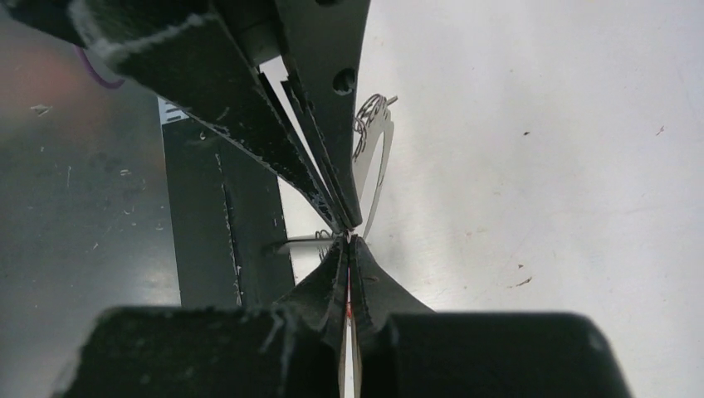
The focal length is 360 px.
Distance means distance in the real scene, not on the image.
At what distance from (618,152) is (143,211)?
1.718 feet

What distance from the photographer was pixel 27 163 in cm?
42.5

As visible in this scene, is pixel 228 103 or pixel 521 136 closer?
pixel 228 103

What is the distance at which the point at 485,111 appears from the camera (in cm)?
39.0

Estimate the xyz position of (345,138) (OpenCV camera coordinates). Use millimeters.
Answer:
(-2, -22, 122)

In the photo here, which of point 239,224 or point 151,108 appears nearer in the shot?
point 239,224

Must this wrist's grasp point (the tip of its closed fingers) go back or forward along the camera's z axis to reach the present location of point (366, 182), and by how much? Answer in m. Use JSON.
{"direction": "forward", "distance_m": 0.241}

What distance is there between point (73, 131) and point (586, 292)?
0.601 m

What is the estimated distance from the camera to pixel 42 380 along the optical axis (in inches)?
15.28

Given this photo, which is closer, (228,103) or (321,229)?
(228,103)

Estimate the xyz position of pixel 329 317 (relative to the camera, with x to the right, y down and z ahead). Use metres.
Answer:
(-0.005, 0.023, 0.071)

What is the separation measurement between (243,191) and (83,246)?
0.197 meters

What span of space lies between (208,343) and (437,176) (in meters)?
0.371

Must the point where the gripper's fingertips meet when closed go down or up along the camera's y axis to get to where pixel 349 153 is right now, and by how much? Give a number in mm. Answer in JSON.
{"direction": "up", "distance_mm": 35}

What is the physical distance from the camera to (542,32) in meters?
0.398

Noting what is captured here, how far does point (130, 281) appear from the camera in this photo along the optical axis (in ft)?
1.297

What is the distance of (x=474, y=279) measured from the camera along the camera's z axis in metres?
0.367

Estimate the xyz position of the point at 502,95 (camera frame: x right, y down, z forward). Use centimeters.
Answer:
(16.5, -11.7, 39.1)

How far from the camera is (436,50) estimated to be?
404 millimetres

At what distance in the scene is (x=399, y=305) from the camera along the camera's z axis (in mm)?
79

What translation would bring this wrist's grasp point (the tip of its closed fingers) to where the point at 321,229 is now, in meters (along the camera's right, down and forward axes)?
(-0.032, 0.012, 0.238)

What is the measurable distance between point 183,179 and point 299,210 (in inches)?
5.51

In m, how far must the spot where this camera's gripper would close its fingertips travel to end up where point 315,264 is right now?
0.241

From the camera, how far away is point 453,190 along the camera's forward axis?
0.381 m

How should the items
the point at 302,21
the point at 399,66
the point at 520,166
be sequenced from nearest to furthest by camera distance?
the point at 302,21 → the point at 520,166 → the point at 399,66

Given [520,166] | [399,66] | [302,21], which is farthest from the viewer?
[399,66]

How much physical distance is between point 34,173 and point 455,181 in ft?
1.610
